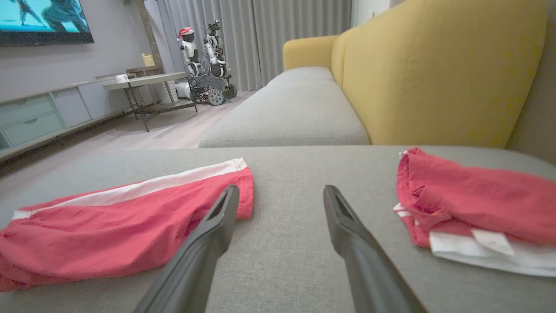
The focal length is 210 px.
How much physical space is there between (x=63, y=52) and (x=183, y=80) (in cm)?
143.6

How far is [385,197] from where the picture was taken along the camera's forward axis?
0.280m

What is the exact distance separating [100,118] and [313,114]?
2.348 m

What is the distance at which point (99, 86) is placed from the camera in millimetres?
2049

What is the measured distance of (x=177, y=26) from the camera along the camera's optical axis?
3352 mm

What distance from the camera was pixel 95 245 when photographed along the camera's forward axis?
215mm

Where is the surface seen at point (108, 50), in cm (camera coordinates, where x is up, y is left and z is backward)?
(148.2, 203.9, -248.2)

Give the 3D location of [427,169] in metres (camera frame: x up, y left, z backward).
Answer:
(0.006, -0.185, -0.264)

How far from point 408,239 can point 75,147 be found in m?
2.523

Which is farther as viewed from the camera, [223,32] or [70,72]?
[223,32]

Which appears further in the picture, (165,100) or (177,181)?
(165,100)

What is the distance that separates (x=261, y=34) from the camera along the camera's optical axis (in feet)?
10.674

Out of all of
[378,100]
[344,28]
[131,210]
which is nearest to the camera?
[131,210]

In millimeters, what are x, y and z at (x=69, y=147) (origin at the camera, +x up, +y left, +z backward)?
(235, 1859, -1844)

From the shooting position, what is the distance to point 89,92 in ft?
6.465

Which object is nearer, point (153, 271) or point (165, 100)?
point (153, 271)

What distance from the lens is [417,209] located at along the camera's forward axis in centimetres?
22.3

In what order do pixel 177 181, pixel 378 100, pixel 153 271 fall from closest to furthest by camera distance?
pixel 153 271 → pixel 177 181 → pixel 378 100

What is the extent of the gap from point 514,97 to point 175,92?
3.664 metres

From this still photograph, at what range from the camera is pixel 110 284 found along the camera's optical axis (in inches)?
8.41

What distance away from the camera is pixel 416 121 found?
0.520m

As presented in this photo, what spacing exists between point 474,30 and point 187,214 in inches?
24.44

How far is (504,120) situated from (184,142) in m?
1.739
